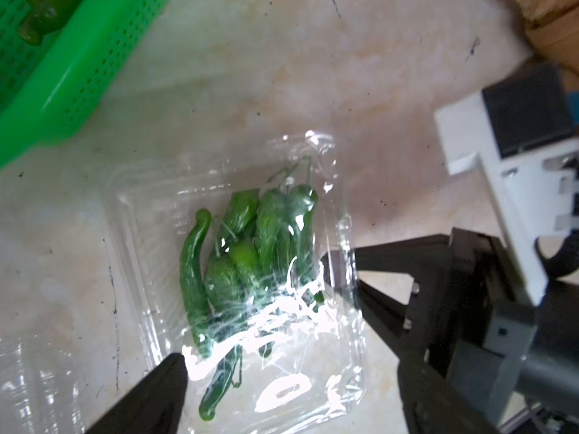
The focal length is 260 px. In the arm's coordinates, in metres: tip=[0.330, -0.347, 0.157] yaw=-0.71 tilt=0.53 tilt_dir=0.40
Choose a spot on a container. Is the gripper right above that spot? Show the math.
Container: pixel (303, 387)
Going straight down, the gripper lands at: (259, 302)
Offset right in the image ≈ 0.051 m
Offset up in the image ≈ -0.101 m
Image right, in the arm's axes = (cos(yaw), sin(yaw)) = (cos(-0.71), sin(-0.71)) = (0.758, -0.652)
Image up, in the arm's axes = (-sin(yaw), cos(yaw)) = (0.652, 0.758)
Move = offset right × image right + offset up × image up = 0.051 × (0.758, -0.652) + (-0.101) × (0.652, 0.758) = (-0.027, -0.110) m
New position = tip + move = (0.330, -0.347) + (-0.027, -0.110) = (0.303, -0.457) m
Distance to move = √((-0.027)² + (-0.110)²) = 0.113 m
Lined up (within 0.02 m)? 0.113 ≥ 0.02, so no
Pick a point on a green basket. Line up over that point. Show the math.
Green basket: pixel (29, 90)
Going straight down, the gripper lands at: (259, 302)
Offset right in the image ≈ -0.103 m
Offset up in the image ≈ 0.103 m
Image right, in the arm's axes = (cos(yaw), sin(yaw)) = (cos(-0.71), sin(-0.71)) = (0.758, -0.652)
Image up, in the arm's axes = (-sin(yaw), cos(yaw)) = (0.652, 0.758)
Move = offset right × image right + offset up × image up = -0.103 × (0.758, -0.652) + 0.103 × (0.652, 0.758) = (-0.011, 0.145) m
New position = tip + move = (0.330, -0.347) + (-0.011, 0.145) = (0.319, -0.202) m
Distance to move = √((-0.011)² + 0.145²) = 0.145 m
Lined up to begin with (within 0.02 m)? 0.145 ≥ 0.02, so no
